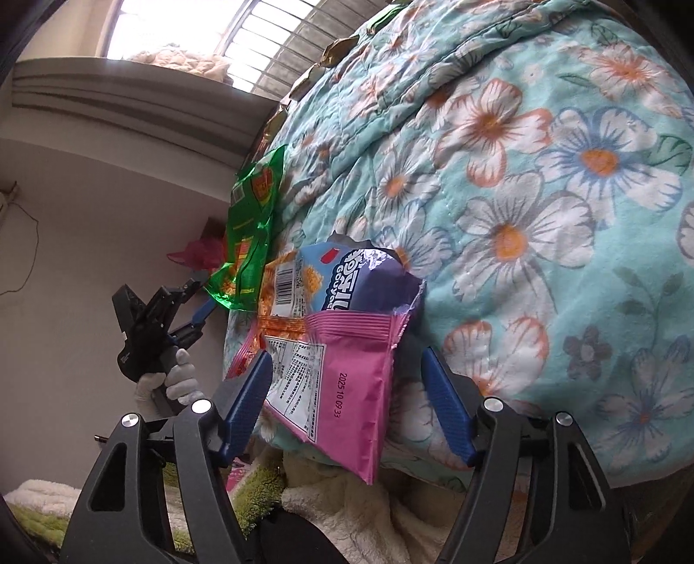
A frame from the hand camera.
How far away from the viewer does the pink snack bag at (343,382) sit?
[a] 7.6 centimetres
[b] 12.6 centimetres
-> b
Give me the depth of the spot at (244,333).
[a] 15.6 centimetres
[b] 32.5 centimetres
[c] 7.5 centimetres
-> b
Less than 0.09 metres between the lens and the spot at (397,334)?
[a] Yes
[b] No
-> b
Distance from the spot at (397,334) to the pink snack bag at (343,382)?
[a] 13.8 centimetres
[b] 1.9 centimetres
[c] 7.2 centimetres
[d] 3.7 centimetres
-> d
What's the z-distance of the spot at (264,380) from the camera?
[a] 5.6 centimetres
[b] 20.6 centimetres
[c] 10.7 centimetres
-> c
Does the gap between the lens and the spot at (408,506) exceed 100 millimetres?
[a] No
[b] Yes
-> b
